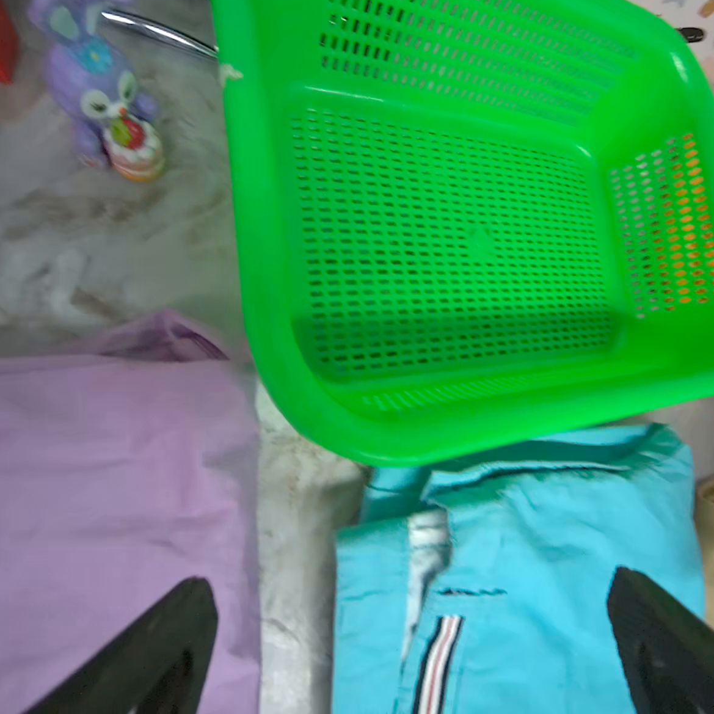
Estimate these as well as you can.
- the cloth at (560,509) ahead of fingertips along the approach axis: 5.3 in
- the basket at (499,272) camera distance: 12.5 in
- side offset from the gripper to the cloth at (560,509): right 3.8 in
